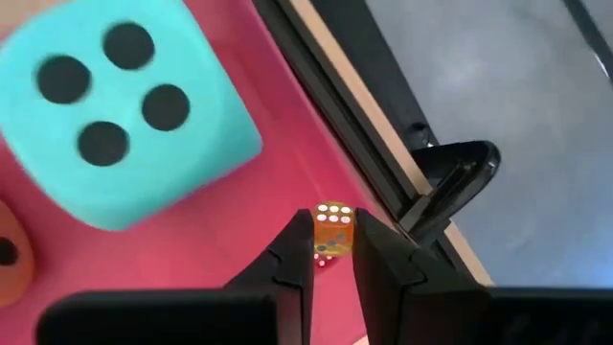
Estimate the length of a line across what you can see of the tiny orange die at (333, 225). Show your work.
True size ≈ 1.9 cm
Opposite edges: (333, 201), (333, 256)
Apparent size = 256 − 201 = 55 px
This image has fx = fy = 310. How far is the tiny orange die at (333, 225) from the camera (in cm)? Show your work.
Depth = focal length × true size ÷ apparent size = 310 × 1.9 ÷ 55 = 10.7 cm
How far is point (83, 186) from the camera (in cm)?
10.8
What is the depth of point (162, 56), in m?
0.11
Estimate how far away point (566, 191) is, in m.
1.22
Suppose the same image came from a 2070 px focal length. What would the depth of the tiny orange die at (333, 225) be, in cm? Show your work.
Depth = focal length × true size ÷ apparent size = 2070 × 1.9 ÷ 55 = 71.5 cm
